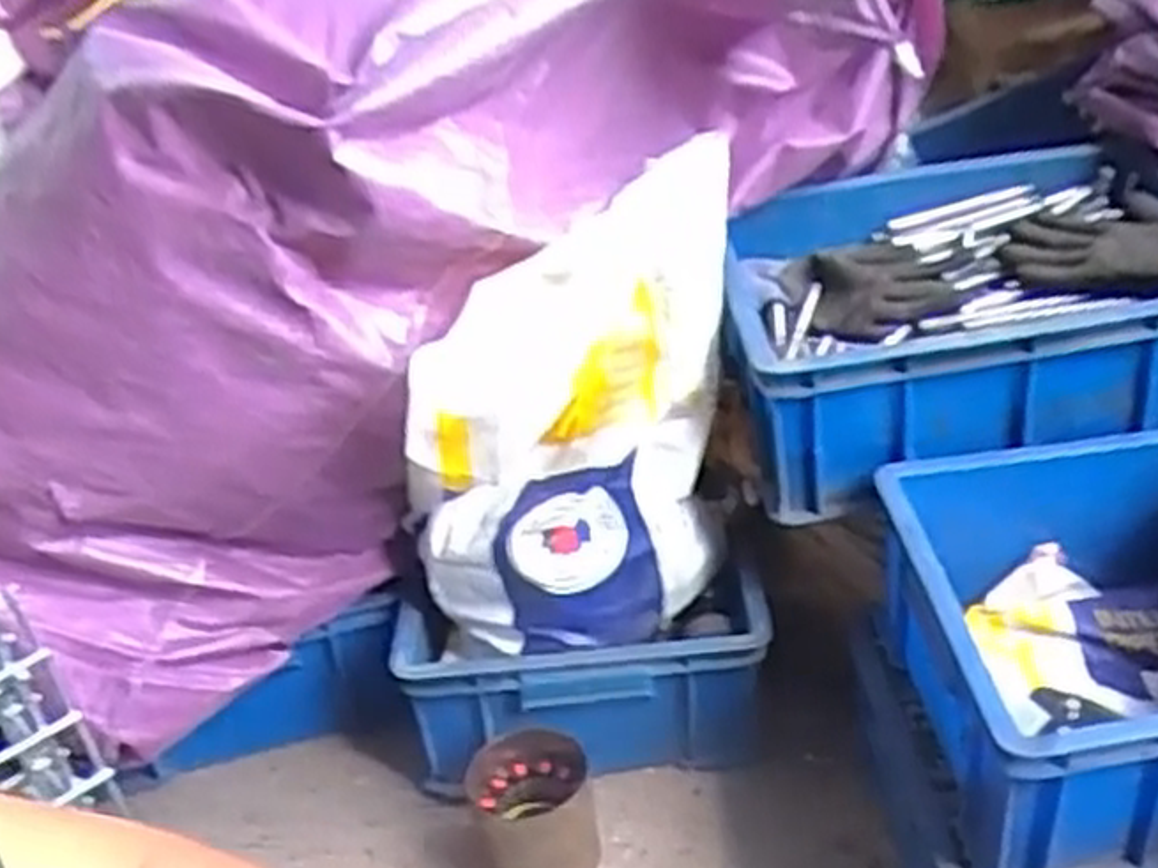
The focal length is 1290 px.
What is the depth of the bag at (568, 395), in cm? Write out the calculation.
Opposite edges: (658, 157), (648, 639)
Real span ≈ 35.1 cm
Span in pixels = √((658 - 648)² + (639 - 157)²) = 482 px
Depth = focal length · real span / span in pixels = 1290 · 35.1 / 482 = 93.9 cm
